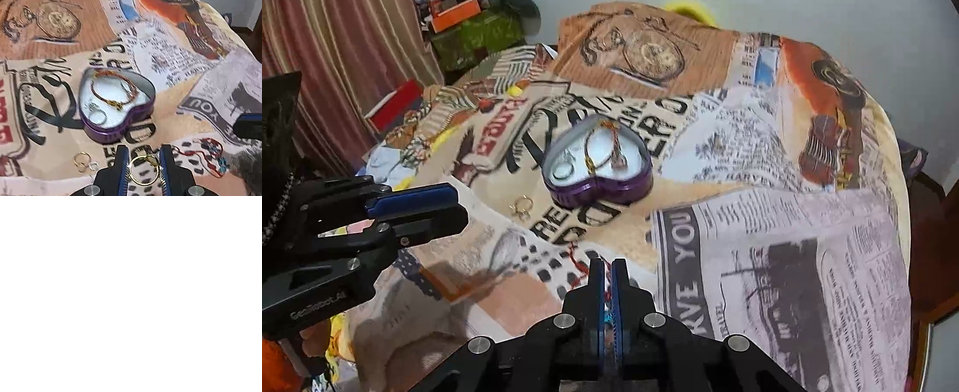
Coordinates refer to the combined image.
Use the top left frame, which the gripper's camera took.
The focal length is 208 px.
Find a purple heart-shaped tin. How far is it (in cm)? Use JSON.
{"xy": [111, 132], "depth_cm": 22.8}
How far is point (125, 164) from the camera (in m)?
0.10
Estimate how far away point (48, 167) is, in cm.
20.3
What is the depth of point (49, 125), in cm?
24.3
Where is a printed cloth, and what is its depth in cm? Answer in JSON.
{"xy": [229, 98], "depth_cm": 28.9}
